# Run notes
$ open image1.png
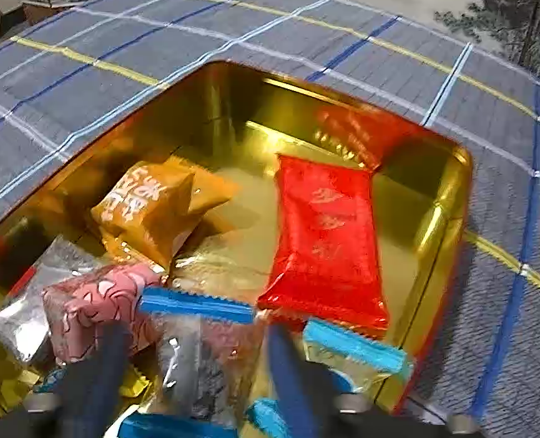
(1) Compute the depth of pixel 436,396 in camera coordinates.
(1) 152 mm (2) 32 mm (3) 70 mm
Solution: 1
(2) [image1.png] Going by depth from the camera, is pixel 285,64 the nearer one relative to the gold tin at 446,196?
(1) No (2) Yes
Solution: 1
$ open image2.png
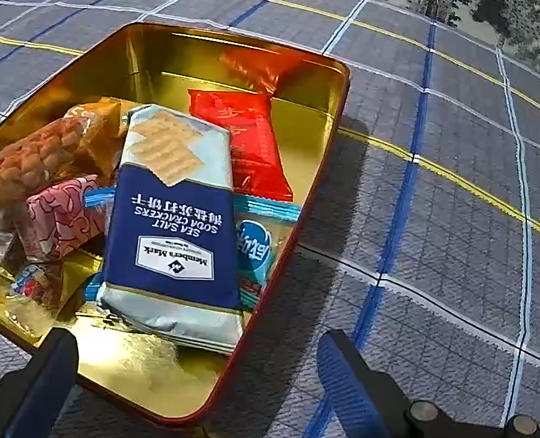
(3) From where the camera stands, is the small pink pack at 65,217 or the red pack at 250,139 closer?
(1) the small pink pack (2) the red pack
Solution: 1
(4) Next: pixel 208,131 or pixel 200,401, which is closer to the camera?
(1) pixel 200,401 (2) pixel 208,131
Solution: 1
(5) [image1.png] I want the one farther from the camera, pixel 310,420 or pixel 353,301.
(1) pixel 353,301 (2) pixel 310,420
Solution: 1
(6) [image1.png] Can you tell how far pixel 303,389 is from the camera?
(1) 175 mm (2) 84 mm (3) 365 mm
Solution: 2
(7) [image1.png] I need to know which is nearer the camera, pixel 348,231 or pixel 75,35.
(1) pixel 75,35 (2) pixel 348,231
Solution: 2
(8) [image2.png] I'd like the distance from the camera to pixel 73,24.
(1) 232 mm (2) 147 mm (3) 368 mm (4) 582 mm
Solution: 3
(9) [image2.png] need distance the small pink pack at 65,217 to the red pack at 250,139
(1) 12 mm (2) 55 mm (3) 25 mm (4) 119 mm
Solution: 4
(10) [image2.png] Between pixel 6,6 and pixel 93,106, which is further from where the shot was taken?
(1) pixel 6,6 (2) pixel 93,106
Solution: 1
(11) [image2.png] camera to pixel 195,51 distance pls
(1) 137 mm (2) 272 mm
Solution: 2
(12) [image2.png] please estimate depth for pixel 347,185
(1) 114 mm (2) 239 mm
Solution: 2
